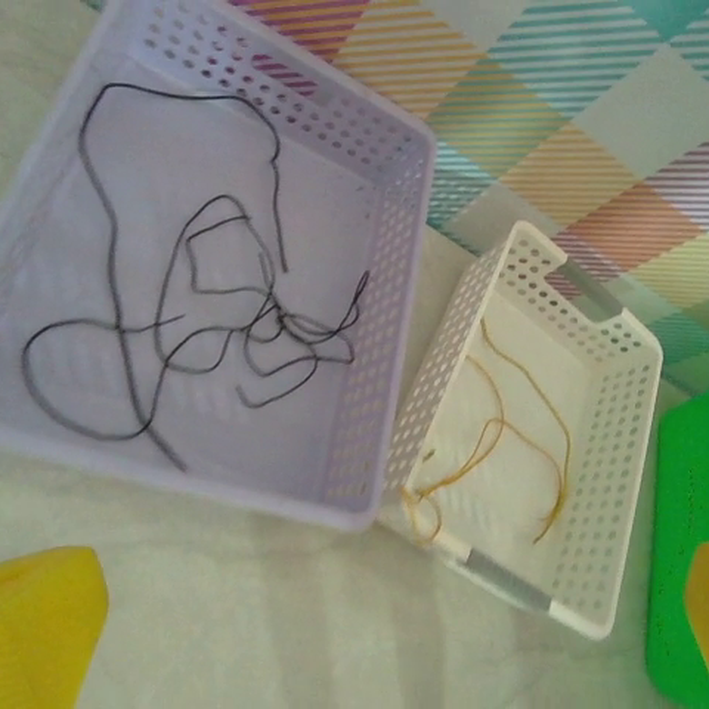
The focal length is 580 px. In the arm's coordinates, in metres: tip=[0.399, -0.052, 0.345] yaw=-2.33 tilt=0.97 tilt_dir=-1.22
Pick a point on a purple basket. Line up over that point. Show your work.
Purple basket: at (384, 266)
Where the gripper would land: (104, 583)
Offset right in the image ≈ 0.169 m
Offset up in the image ≈ 0.243 m
Image right, in the arm's axes = (cos(yaw), sin(yaw)) = (cos(-2.33), sin(-2.33)) = (-0.688, -0.725)
Image up, in the arm's axes = (-sin(yaw), cos(yaw)) = (0.725, -0.688)
Move = offset right × image right + offset up × image up = 0.169 × (-0.688, -0.725) + 0.243 × (0.725, -0.688) = (0.060, -0.290) m
New position = tip + move = (0.399, -0.052) + (0.060, -0.290) = (0.459, -0.342) m
Length of the move = √(0.060² + (-0.290)²) = 0.296 m
Lined up before moving (within 0.02 m)? 0.296 ≥ 0.02, so no
